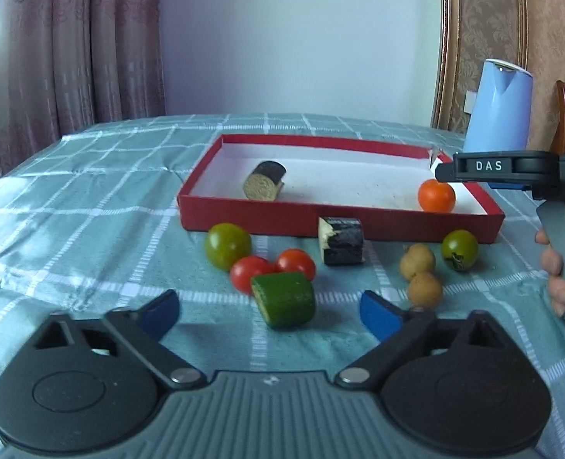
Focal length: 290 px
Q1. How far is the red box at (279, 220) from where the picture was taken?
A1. 22.8 cm or so.

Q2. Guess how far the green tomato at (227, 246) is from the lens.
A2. Close to 18.9 cm.

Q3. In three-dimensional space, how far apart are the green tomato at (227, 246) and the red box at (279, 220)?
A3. Best guess: 5.4 cm.

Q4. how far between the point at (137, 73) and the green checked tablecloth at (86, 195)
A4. It comes to 106.8 cm.

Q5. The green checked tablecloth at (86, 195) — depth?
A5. 28.7 cm, roughly.

